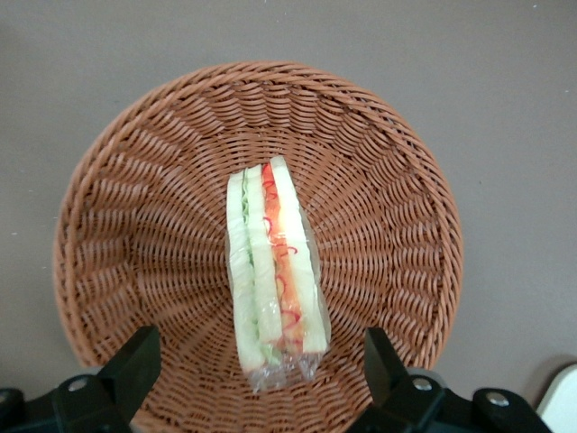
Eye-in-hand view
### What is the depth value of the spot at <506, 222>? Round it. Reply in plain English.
From where the picture was taken, the spot at <506, 222> is about 32 cm away.

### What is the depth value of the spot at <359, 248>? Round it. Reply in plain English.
From where the picture was taken, the spot at <359, 248> is about 29 cm away.

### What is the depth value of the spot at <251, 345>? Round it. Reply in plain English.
From where the picture was taken, the spot at <251, 345> is about 18 cm away.

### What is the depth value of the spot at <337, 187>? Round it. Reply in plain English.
From where the picture was taken, the spot at <337, 187> is about 29 cm away.

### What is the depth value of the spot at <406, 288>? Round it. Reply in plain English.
From where the picture was taken, the spot at <406, 288> is about 29 cm away.

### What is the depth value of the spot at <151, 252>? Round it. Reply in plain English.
From where the picture was taken, the spot at <151, 252> is about 29 cm away.

